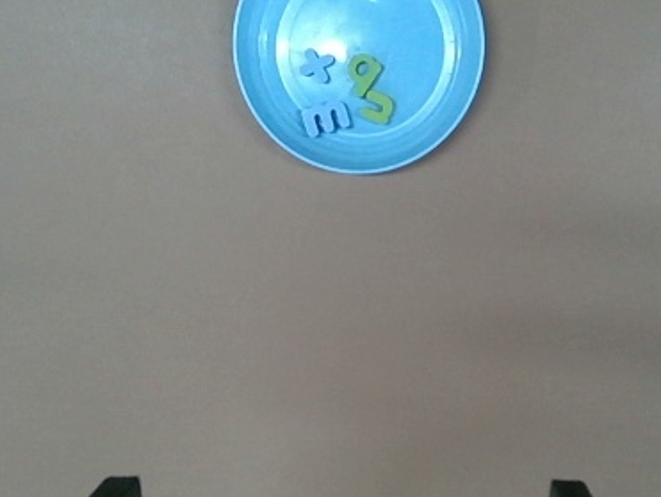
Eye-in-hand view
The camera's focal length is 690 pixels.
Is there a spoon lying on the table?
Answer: No, there is no spoon in view.
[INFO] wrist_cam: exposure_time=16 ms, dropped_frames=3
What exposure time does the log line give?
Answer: 16 ms
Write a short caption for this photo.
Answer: Small letter shapes rest on a round dish near the top of a plain brownish surface.
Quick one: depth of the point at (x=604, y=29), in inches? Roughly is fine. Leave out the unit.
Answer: 21
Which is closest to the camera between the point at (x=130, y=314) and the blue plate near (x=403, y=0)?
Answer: blue plate near (x=403, y=0)
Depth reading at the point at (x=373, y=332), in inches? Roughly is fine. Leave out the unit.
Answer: 24
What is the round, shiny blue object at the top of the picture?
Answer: A blue plate
